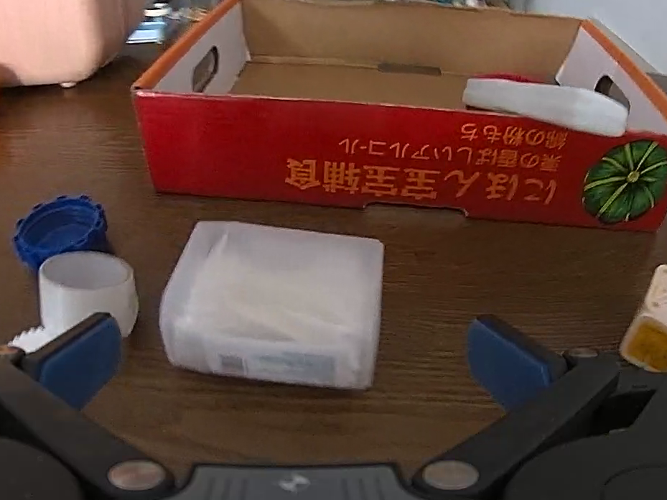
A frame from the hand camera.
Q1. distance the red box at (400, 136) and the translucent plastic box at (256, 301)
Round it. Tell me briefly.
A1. The distance is about 0.12 m.

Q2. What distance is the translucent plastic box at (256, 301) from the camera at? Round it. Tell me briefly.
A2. Estimated at 0.20 m.

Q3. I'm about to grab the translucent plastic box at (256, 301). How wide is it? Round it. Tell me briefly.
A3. The translucent plastic box at (256, 301): about 0.08 m.

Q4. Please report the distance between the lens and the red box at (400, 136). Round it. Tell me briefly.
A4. Its depth is about 0.27 m.

